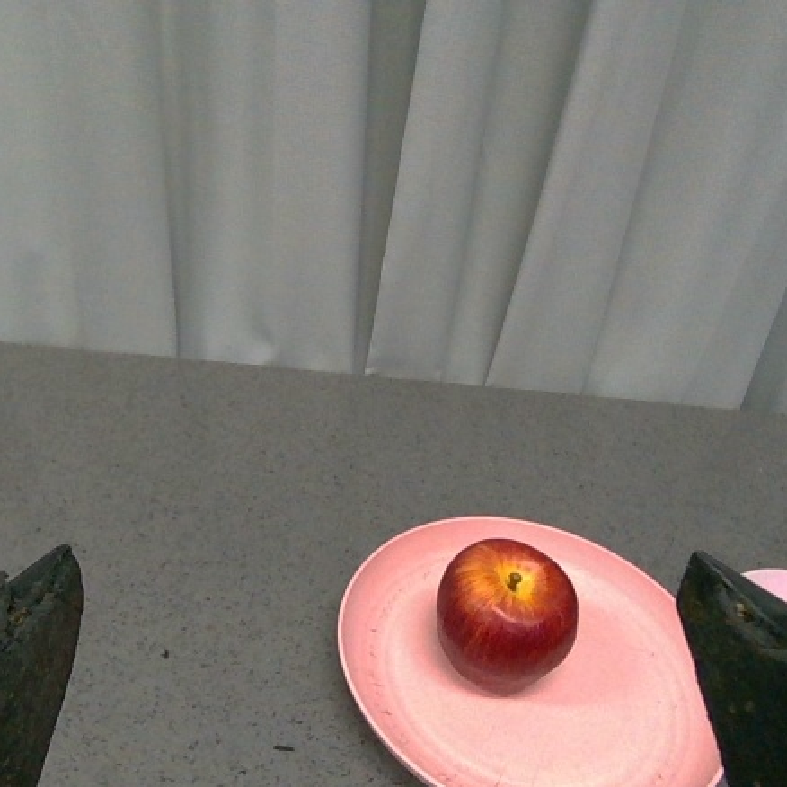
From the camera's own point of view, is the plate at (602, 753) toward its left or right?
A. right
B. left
A
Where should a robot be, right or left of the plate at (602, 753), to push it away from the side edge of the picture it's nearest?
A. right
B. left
A
